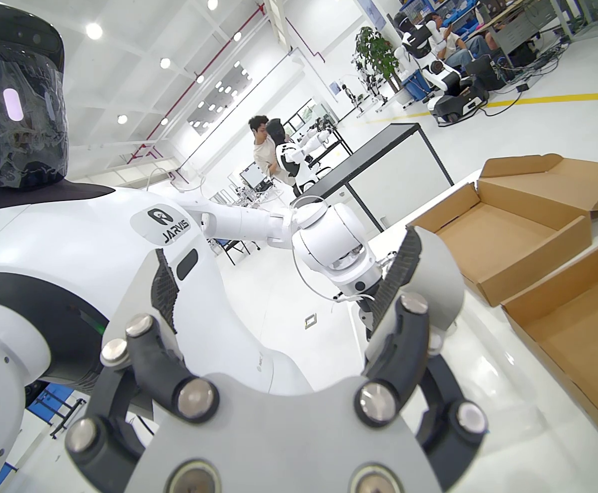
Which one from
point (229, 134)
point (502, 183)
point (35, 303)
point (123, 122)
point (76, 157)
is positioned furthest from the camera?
point (229, 134)

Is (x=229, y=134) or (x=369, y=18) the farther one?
(x=229, y=134)

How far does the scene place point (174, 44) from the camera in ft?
13.111

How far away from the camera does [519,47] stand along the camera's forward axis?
2.832 m

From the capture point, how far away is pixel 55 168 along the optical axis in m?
0.309

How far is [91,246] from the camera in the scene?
0.253 m

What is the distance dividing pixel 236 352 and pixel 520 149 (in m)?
2.628

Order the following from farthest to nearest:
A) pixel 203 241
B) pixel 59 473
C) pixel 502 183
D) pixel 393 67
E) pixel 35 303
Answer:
pixel 393 67
pixel 59 473
pixel 502 183
pixel 203 241
pixel 35 303

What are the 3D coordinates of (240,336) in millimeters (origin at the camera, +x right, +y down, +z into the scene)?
(-107, 162, 432)

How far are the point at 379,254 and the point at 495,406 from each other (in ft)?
1.751

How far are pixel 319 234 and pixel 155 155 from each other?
6959 mm

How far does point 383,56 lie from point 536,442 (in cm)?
510.6

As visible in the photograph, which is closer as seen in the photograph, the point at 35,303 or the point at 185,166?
the point at 35,303

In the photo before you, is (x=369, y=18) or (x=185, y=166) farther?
(x=185, y=166)

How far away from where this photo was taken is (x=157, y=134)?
5732 millimetres

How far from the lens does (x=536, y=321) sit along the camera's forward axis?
379 mm

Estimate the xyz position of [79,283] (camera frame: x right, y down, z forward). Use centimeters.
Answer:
(-22.1, 3.8, 23.0)

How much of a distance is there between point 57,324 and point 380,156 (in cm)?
111.9

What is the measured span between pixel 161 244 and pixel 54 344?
145 mm

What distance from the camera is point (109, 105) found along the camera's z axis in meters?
3.962

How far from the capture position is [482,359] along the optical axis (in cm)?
39.5

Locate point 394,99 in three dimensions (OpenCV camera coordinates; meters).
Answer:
(1.721, -2.674, 4.256)

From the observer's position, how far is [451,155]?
8.542ft
